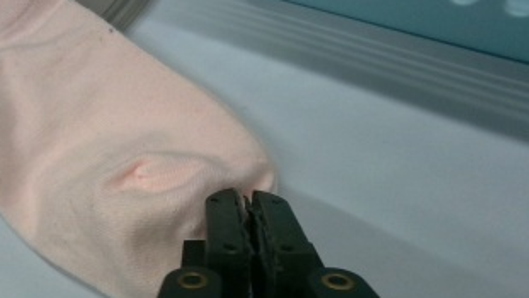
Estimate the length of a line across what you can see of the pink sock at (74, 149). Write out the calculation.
True size ≈ 8.1 cm
Opposite edges: (18, 232), (142, 50)
Size in the image = √((142 − 18)² + (232 − 50)²) = 220 px
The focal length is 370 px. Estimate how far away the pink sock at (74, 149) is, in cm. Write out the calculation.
Distance from the camera = focal length × true size / size in the image = 370 × 8.1 / 220 = 13.6 cm
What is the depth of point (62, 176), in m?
0.125
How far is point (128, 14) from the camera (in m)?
0.169
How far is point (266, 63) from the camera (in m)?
0.142
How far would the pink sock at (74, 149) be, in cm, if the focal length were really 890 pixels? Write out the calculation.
Distance from the camera = focal length × true size / size in the image = 890 × 8.1 / 220 = 32.8 cm
